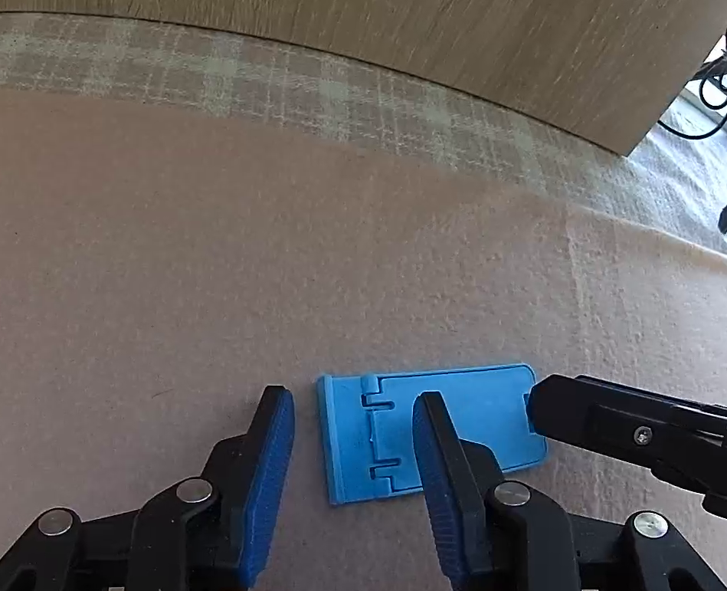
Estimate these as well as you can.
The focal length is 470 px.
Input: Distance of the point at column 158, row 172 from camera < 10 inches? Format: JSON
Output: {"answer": true}
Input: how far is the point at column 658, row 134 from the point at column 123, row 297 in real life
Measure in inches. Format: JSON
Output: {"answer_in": 13.3}
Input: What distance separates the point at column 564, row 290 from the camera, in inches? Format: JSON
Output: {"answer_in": 6.9}
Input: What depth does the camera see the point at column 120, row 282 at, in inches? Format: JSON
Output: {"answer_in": 4.7}
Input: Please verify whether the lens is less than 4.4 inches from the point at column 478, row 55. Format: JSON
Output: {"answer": false}
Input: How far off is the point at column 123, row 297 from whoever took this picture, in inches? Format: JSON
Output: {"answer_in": 4.6}
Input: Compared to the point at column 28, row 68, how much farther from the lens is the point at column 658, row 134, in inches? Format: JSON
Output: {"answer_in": 5.7}
